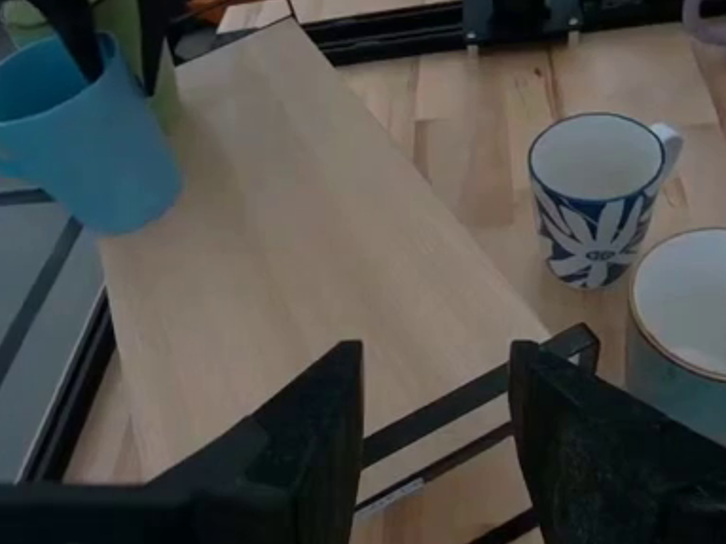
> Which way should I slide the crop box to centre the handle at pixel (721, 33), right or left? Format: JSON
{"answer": "right"}
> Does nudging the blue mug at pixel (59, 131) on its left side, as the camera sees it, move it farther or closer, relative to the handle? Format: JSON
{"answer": "closer"}
